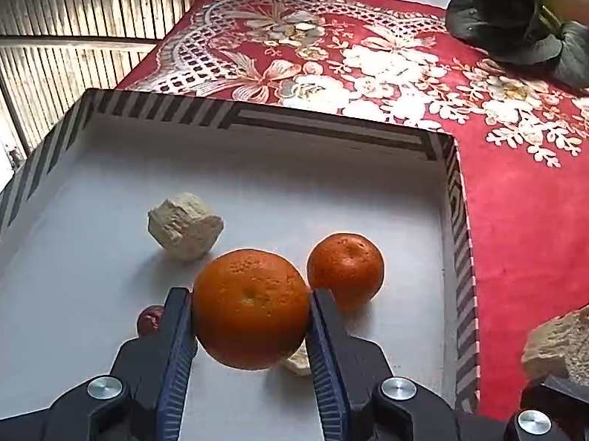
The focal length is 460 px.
Prompt: From the camera's point of view, does the leafy plant seen at (503, 17) need to move closer or farther to get to the orange seen at (251, 301)?
Response: Closer.

Prompt: Right or left: which way would the leafy plant seen at (503, 17) need to move to be horizontally centred in the frame?
Response: Left.

Prompt: Compared to the leafy plant seen at (503, 17), is the orange seen at (251, 301) down or up on screen?
Response: Down.

